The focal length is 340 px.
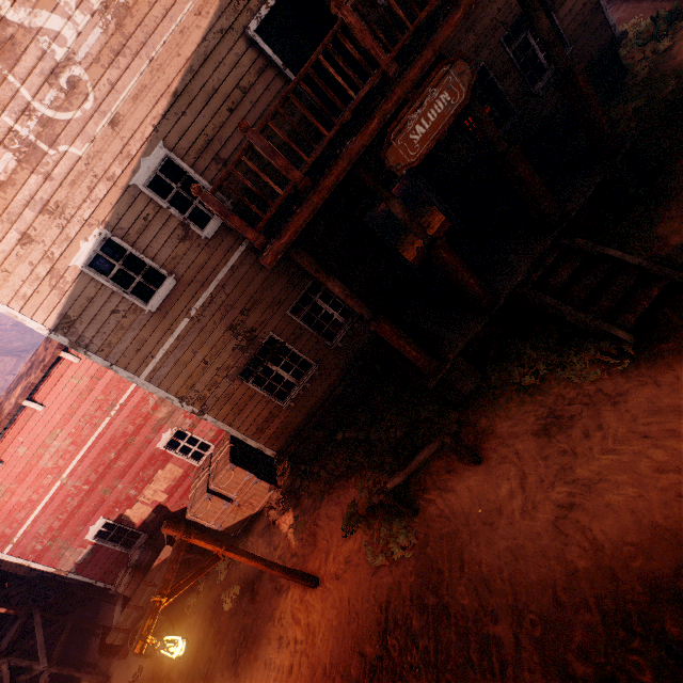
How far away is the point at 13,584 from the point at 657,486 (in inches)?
850

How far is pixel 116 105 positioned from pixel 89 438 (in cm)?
926

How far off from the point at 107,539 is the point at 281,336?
10070mm

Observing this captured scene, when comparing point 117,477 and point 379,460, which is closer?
point 379,460

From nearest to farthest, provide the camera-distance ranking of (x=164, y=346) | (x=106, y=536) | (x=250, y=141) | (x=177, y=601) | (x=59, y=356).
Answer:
(x=250, y=141) < (x=164, y=346) < (x=59, y=356) < (x=177, y=601) < (x=106, y=536)

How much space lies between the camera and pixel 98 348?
24.1ft

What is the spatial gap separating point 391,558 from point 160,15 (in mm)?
10580

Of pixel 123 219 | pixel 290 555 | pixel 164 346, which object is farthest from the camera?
pixel 290 555

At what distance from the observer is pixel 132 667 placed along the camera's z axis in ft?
35.6

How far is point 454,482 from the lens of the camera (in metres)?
6.02

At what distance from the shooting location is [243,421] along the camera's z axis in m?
8.73

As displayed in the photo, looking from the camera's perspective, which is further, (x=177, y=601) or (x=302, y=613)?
(x=177, y=601)

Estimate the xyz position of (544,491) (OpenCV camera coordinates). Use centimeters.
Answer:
(289, 213, 486)

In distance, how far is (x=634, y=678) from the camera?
331 cm

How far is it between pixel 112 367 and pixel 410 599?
290 inches

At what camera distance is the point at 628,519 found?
4012 mm

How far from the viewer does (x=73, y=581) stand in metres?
16.8

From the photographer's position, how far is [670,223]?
5773mm

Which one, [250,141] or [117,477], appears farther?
[117,477]

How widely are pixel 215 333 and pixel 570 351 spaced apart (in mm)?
7153

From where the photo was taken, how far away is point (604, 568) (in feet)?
12.9

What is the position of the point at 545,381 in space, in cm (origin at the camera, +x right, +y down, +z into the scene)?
(349, 68, 582)

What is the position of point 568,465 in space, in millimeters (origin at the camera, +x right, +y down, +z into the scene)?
(3201, 1755, 4820)
